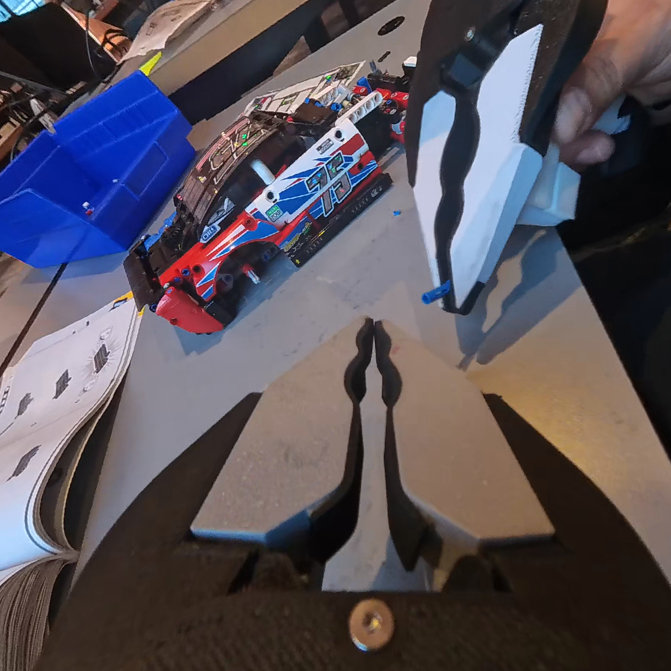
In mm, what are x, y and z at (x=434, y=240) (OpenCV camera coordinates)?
(44, -41, 166)

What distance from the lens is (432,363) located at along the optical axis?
103 mm

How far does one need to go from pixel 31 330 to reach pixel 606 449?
616 mm

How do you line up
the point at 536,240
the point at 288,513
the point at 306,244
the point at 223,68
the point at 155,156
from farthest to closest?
the point at 223,68, the point at 155,156, the point at 306,244, the point at 536,240, the point at 288,513

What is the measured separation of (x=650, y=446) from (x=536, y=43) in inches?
5.79

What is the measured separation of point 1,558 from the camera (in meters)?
0.245

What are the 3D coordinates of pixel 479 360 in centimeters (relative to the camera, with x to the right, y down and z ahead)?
(7.0, 1.2, 17.6)

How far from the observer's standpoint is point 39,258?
2.002 ft

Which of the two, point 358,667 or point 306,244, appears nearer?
point 358,667

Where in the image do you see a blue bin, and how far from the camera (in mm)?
(78,179), 709 mm

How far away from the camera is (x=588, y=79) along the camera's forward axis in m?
0.142

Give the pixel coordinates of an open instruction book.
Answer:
(19, 445)

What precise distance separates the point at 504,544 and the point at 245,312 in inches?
10.46

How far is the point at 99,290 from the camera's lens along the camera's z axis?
0.481 m

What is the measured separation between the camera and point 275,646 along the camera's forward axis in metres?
0.046

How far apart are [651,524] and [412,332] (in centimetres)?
13.0

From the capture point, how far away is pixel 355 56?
47.8 centimetres

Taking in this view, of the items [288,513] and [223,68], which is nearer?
[288,513]

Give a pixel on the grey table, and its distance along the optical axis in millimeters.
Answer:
(267, 349), 263 millimeters

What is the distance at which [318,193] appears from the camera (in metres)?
0.286
